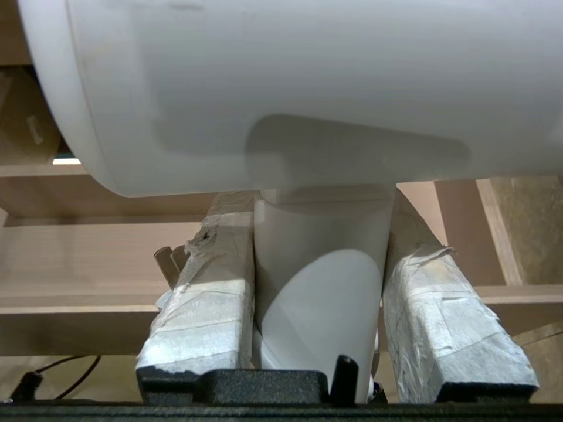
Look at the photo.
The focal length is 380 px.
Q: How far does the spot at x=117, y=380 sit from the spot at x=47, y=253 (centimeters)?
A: roughly 22.8cm
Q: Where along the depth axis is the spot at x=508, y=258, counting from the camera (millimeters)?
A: It's roughly 433mm from the lens.
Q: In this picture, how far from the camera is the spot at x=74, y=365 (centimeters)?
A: Its depth is about 58.4cm.
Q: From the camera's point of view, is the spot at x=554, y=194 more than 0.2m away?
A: yes
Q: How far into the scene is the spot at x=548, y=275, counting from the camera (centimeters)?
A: Its depth is about 39.8cm.
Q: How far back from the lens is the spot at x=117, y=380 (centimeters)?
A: Maybe 57.8cm.
